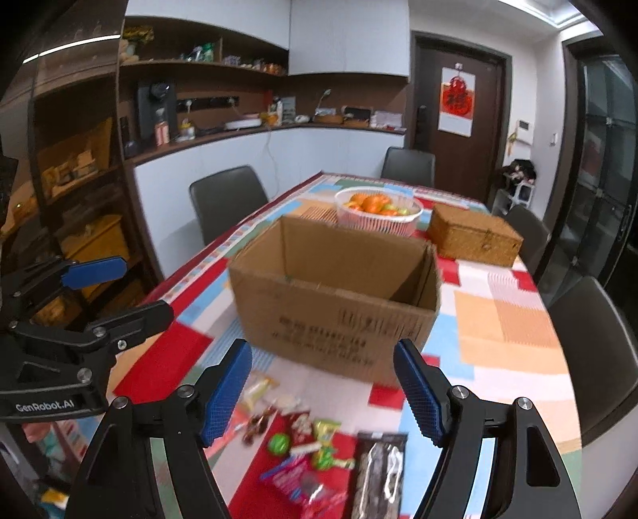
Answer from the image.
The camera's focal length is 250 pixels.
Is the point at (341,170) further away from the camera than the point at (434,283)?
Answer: Yes.
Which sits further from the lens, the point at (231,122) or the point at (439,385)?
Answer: point at (231,122)
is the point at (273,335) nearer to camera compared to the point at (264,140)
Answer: Yes.
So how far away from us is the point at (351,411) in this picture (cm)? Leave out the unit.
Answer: 28
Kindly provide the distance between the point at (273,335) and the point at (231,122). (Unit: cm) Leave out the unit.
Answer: 148
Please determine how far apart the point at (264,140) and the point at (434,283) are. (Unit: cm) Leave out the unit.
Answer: 163
